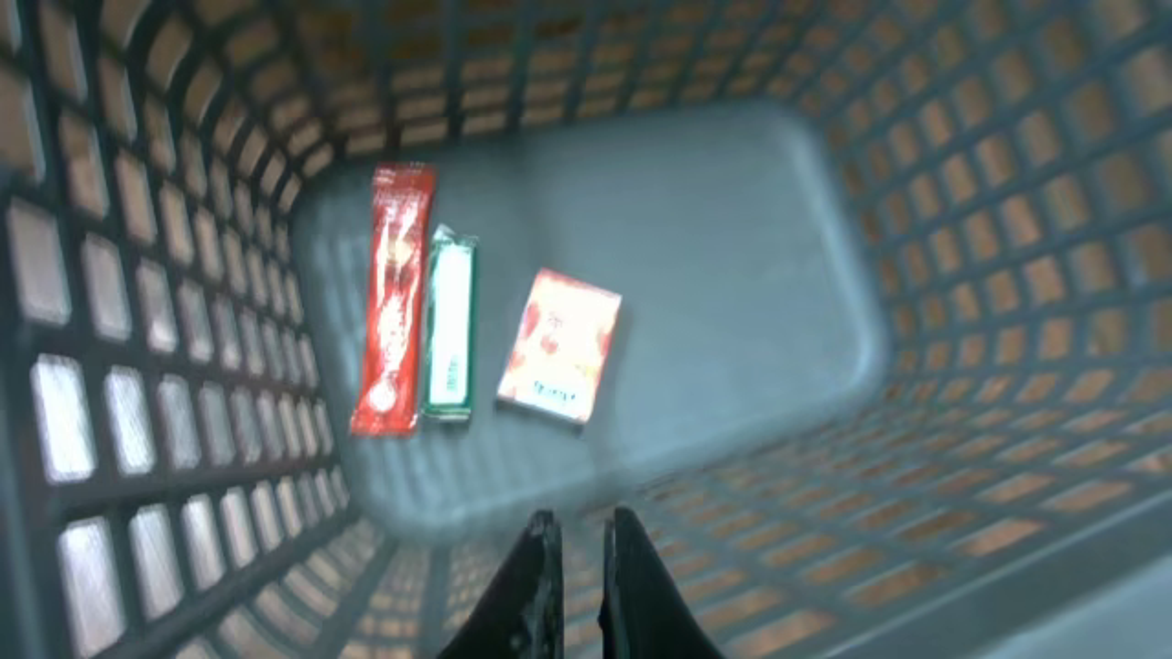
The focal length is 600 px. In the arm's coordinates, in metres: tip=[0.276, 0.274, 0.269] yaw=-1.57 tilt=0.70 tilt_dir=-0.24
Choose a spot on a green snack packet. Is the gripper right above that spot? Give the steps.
Green snack packet: at (449, 356)
Going straight down, the gripper lands at: (495, 485)
Offset right in the image ≈ -0.029 m
Offset up in the image ≈ 0.067 m
Image right, in the arm's axes = (cos(yaw), sin(yaw)) = (cos(-1.57), sin(-1.57)) = (0.001, -1.000)
Image up, in the arm's axes = (-sin(yaw), cos(yaw)) = (1.000, 0.001)
Move = offset right × image right + offset up × image up = -0.029 × (0.001, -1.000) + 0.067 × (1.000, 0.001) = (0.067, 0.029) m
Target = tip + move = (0.276, 0.274) + (0.067, 0.029) = (0.343, 0.303) m
Length of the move = √(0.067² + 0.029²) = 0.073 m
Lined up (within 0.02 m)? 0.073 ≥ 0.02, so no
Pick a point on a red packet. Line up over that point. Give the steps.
Red packet: at (552, 378)
Going straight down, the gripper lands at: (495, 485)
Offset right in the image ≈ 0.025 m
Offset up in the image ≈ 0.057 m
Image right, in the arm's axes = (cos(yaw), sin(yaw)) = (cos(-1.57), sin(-1.57)) = (0.001, -1.000)
Image up, in the arm's axes = (-sin(yaw), cos(yaw)) = (1.000, 0.001)
Move = offset right × image right + offset up × image up = 0.025 × (0.001, -1.000) + 0.057 × (1.000, 0.001) = (0.057, -0.025) m
Target = tip + move = (0.276, 0.274) + (0.057, -0.025) = (0.333, 0.249) m
Length of the move = √(0.057² + (-0.025)²) = 0.062 m
Already lined up (within 0.02 m)? 0.062 ≥ 0.02, so no
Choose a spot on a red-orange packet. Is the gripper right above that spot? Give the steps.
Red-orange packet: at (405, 182)
Going straight down, the gripper lands at: (495, 485)
Offset right in the image ≈ -0.058 m
Offset up in the image ≈ 0.161 m
Image right, in the arm's axes = (cos(yaw), sin(yaw)) = (cos(-1.57), sin(-1.57)) = (0.001, -1.000)
Image up, in the arm's axes = (-sin(yaw), cos(yaw)) = (1.000, 0.001)
Move = offset right × image right + offset up × image up = -0.058 × (0.001, -1.000) + 0.161 × (1.000, 0.001) = (0.161, 0.058) m
Target = tip + move = (0.276, 0.274) + (0.161, 0.058) = (0.437, 0.332) m
Length of the move = √(0.161² + 0.058²) = 0.171 m
Lined up (within 0.02 m)? 0.171 ≥ 0.02, so no
